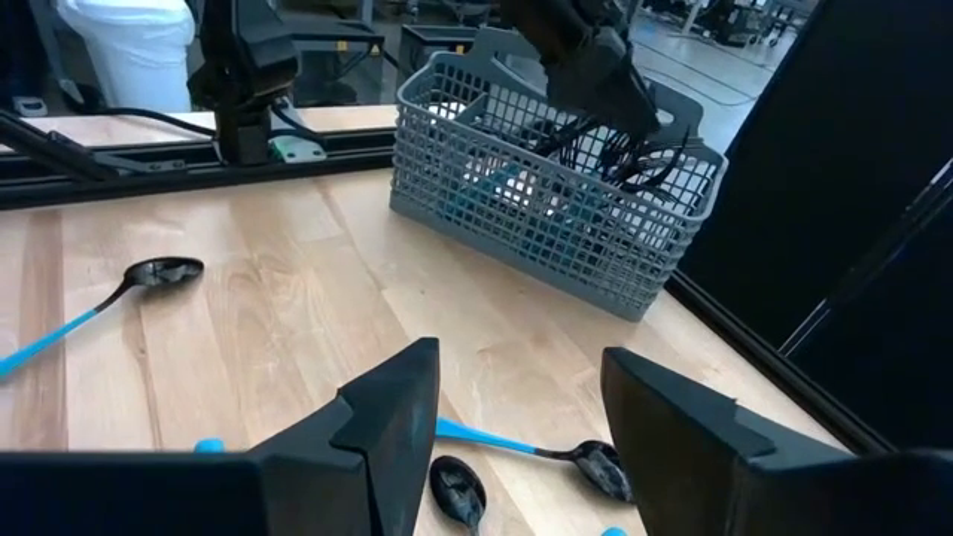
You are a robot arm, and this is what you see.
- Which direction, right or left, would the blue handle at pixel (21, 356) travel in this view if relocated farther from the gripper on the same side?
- Left.
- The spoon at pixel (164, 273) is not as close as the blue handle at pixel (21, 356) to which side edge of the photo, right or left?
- Left.
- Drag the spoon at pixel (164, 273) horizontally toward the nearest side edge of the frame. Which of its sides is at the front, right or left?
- Left.
